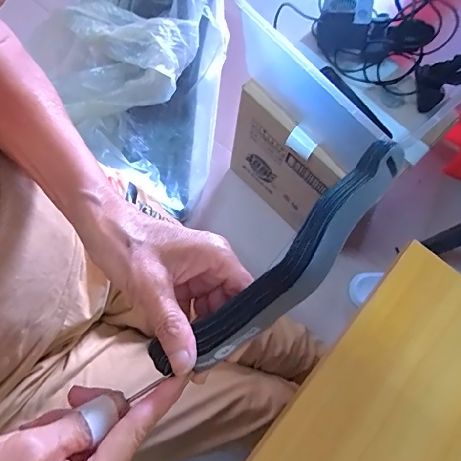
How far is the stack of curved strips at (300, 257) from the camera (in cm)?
22.4
